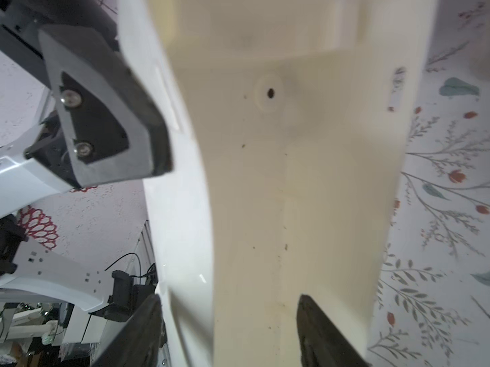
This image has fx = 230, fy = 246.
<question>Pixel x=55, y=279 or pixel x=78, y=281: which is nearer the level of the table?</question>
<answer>pixel x=78, y=281</answer>
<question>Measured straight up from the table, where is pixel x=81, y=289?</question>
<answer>19.3 cm</answer>
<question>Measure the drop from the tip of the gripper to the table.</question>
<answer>20.2 cm</answer>
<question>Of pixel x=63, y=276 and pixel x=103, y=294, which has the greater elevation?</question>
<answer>pixel x=63, y=276</answer>
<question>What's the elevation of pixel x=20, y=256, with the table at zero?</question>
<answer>29.4 cm</answer>
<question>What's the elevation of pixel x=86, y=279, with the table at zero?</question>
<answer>18.8 cm</answer>
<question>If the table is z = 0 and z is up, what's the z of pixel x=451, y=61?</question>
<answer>0.0 cm</answer>
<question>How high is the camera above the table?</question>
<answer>27.1 cm</answer>
